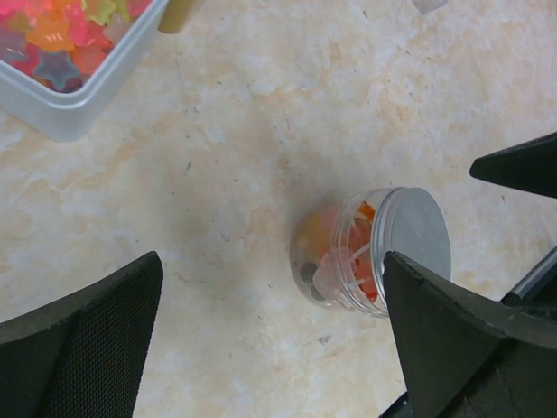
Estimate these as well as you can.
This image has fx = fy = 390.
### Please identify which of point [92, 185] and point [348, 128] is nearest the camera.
Point [92, 185].

